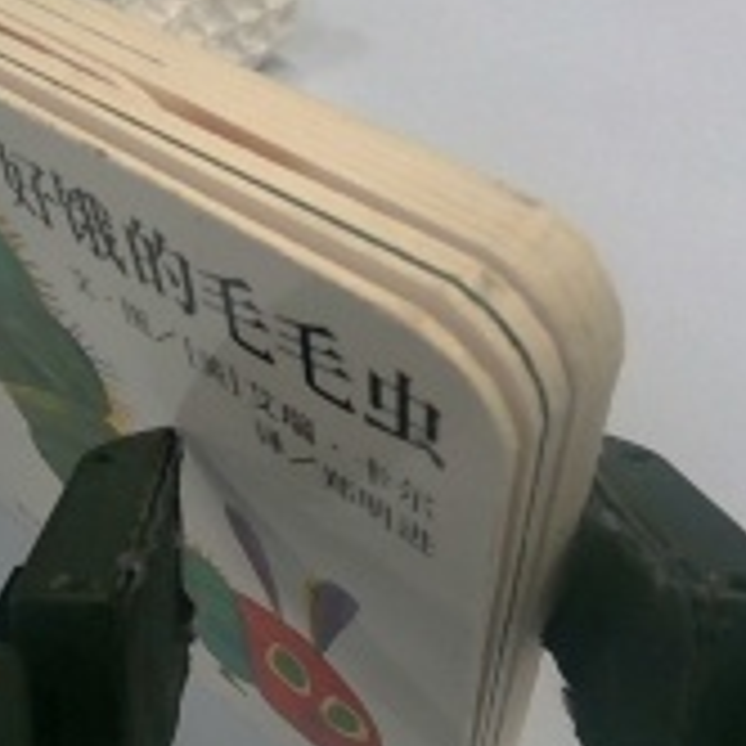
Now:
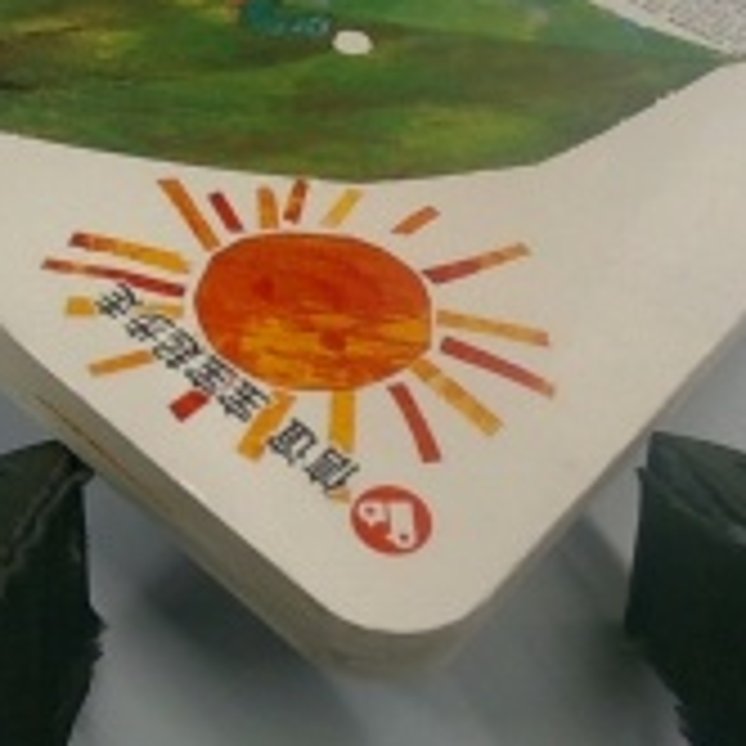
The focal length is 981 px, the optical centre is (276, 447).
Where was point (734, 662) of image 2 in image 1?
on the gripper
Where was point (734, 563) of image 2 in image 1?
on the gripper
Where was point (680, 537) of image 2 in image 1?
on the gripper
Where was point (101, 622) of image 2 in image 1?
on the gripper
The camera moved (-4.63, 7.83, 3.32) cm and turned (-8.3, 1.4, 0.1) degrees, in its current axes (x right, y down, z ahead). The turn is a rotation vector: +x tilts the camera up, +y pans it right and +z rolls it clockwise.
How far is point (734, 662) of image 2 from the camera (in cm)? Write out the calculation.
Match in image 1: it moves with the camera, so can't triangulate
Depth by eye: about 7.4 cm
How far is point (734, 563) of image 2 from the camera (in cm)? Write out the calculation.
Match in image 1: it moves with the camera, so can't triangulate
Depth by eye: about 7.4 cm
